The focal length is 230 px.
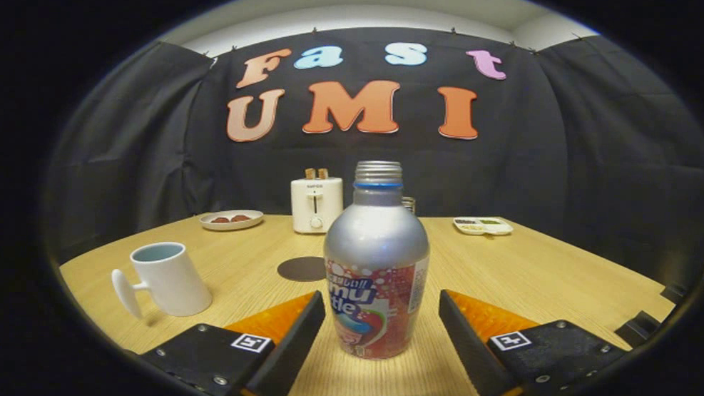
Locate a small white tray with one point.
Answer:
[482, 225]

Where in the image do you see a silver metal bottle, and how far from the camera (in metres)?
(376,263), 0.130 metres

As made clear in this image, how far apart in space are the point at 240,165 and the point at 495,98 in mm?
1128

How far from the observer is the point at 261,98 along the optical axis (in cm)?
86.7

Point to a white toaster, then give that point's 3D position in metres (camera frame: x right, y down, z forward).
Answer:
(317,203), at (-0.094, 0.017, 0.615)

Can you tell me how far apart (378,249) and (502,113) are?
3.139 ft

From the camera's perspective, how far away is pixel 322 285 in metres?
0.32

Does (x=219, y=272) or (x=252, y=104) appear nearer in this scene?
(x=219, y=272)

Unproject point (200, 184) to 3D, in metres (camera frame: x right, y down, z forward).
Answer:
(-0.729, -0.085, 0.917)

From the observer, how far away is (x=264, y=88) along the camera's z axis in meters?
0.86

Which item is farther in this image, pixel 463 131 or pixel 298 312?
pixel 463 131

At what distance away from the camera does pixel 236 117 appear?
35.08 inches

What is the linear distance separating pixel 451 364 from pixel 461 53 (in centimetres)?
114.8

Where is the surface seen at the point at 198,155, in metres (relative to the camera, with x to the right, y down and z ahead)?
(-0.738, -0.239, 0.897)

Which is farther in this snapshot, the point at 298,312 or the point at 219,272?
the point at 219,272

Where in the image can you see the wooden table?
[554,270]

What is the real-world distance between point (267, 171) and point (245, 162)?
0.12m

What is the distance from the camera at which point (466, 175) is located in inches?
31.37

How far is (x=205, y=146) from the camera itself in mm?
907

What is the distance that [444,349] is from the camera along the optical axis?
159mm

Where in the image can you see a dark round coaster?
(302, 268)

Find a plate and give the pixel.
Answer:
(231, 219)

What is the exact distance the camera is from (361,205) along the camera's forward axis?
0.15 meters
